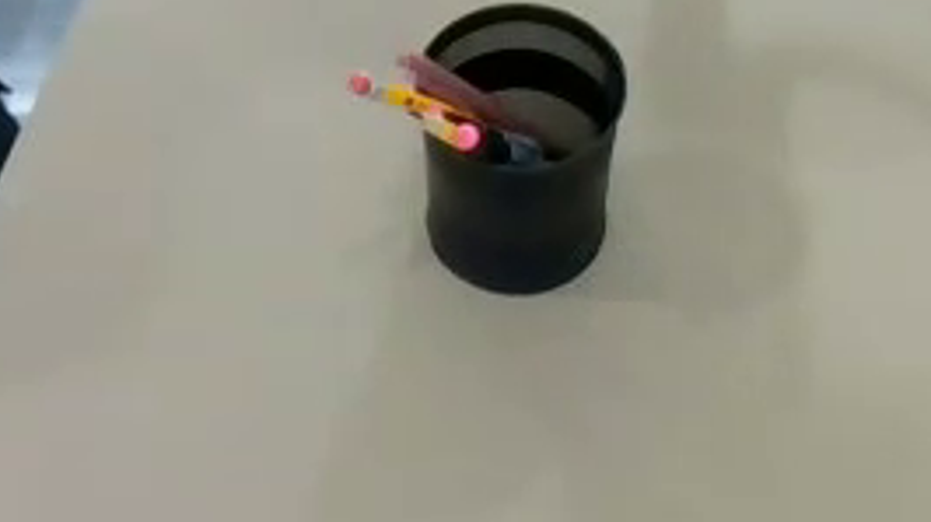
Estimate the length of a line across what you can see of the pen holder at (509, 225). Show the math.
Real size ≈ 12.3 cm
Opposite edges: (518, 293), (529, 9)
Apparent size = √((529 - 518)² + (293 - 9)²) = 284 px
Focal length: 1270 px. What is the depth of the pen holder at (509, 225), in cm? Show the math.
Distance from the camera = focal length × real size / apparent size = 1270 × 12.3 / 284 = 55.0 cm
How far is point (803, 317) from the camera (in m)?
0.542
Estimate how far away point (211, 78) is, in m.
0.620
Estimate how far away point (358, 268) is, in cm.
56.8
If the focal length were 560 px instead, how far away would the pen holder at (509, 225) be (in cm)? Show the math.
Distance from the camera = focal length × real size / apparent size = 560 × 12.3 / 284 = 24.3 cm
